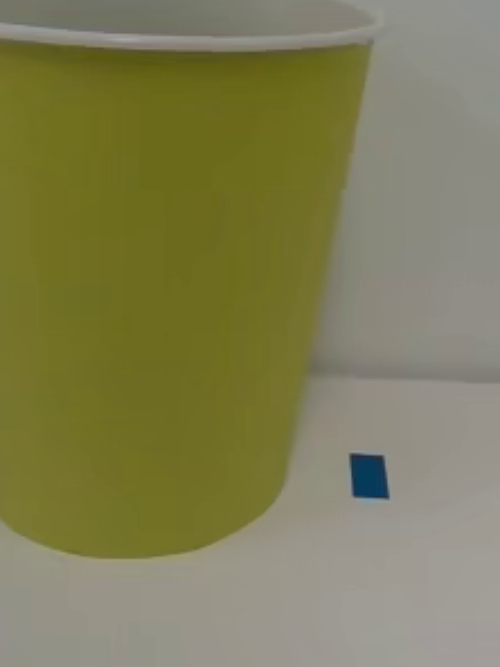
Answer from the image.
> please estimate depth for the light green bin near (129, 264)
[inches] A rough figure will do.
approximately 12 inches
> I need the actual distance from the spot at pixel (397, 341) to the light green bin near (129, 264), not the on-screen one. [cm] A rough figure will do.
approximately 26 centimetres
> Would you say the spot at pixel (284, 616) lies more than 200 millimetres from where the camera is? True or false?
true
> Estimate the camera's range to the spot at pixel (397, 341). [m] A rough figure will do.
approximately 0.54 metres
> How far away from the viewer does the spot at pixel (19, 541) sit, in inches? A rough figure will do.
approximately 16 inches
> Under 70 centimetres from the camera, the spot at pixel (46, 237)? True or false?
true
